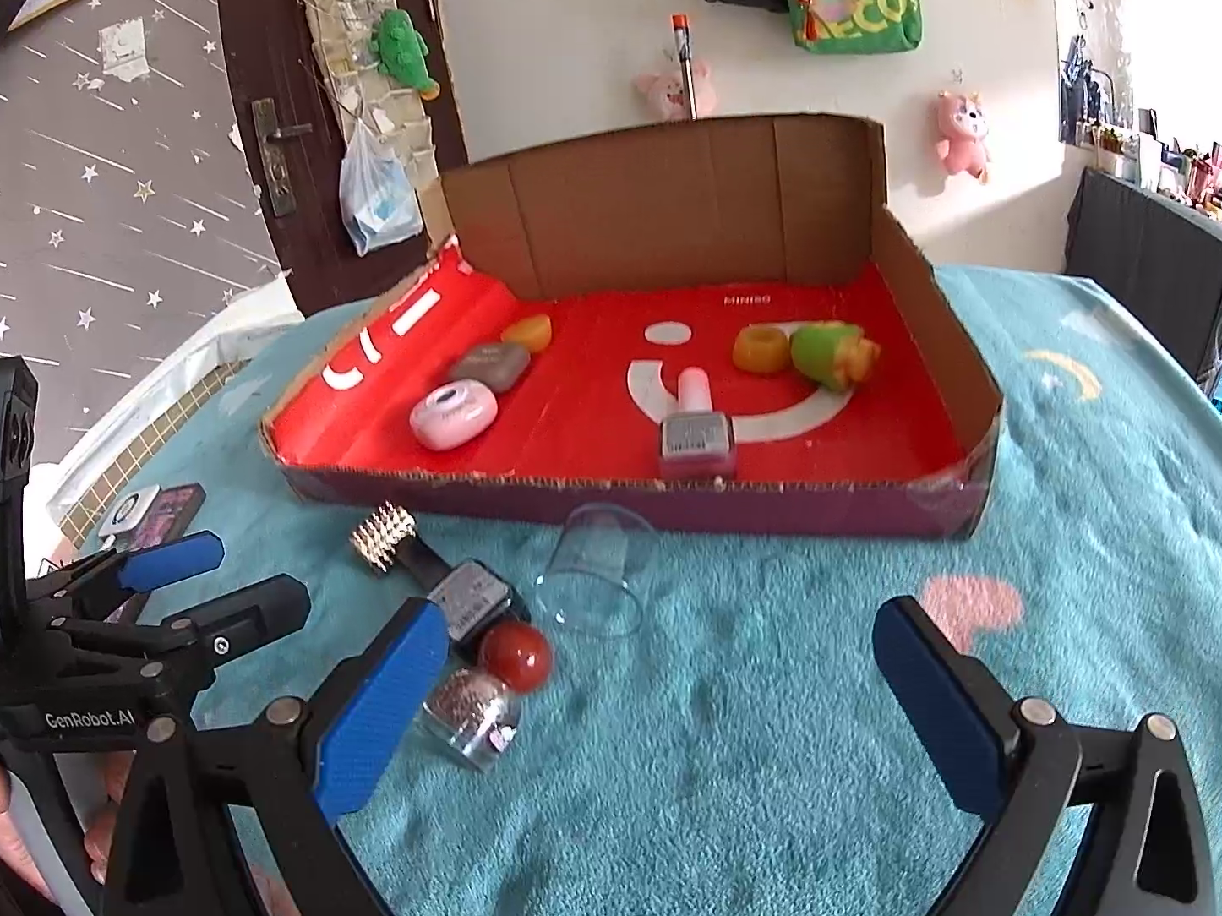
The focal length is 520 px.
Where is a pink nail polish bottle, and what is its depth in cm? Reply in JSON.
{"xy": [696, 436], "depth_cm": 23.1}
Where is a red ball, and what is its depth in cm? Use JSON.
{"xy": [513, 650], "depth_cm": 16.3}
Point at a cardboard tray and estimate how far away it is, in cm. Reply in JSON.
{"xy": [701, 231], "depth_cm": 37.7}
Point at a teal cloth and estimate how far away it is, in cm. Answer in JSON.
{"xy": [720, 783], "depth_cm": 13.7}
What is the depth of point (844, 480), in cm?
22.3
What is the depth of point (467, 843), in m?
0.125
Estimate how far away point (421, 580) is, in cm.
20.2
